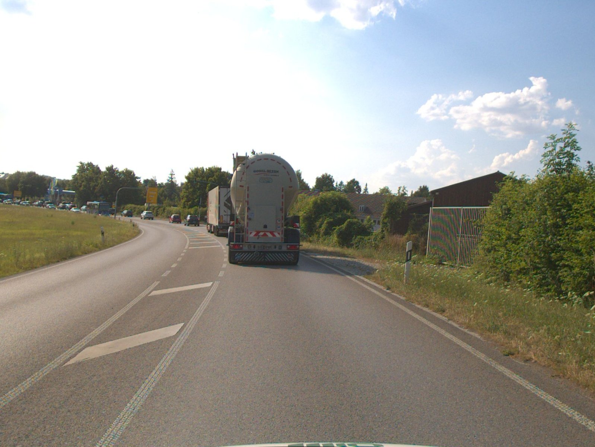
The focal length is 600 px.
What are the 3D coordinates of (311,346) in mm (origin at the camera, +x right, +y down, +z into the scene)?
(170, 1459, 7482)

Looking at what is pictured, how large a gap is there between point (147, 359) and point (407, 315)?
16.2 ft

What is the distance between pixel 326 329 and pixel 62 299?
229 inches

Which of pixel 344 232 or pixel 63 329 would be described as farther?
pixel 344 232

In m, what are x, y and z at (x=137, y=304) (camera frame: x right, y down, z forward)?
(-2.90, 1.40, 10.91)

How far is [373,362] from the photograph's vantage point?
21.9ft

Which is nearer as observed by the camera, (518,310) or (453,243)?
(518,310)

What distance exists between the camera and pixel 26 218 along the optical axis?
7209 centimetres

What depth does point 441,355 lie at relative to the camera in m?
7.02

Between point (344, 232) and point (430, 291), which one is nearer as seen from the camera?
point (430, 291)

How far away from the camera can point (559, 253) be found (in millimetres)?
12988

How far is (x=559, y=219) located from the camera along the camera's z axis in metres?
13.0

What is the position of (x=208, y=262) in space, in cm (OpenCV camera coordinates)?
(-324, 132, 2177)

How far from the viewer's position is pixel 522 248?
43.8 feet

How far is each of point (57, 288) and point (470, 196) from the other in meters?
52.3

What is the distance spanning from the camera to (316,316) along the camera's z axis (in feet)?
32.5

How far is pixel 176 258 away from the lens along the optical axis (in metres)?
23.9

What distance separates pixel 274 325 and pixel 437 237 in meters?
19.9

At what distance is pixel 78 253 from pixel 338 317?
1869 cm

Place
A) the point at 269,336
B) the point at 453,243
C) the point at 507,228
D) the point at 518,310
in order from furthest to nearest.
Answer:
the point at 453,243
the point at 507,228
the point at 518,310
the point at 269,336

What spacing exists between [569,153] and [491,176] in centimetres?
4768

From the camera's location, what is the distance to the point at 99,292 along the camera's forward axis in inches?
496

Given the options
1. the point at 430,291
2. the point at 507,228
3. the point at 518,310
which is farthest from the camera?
the point at 507,228
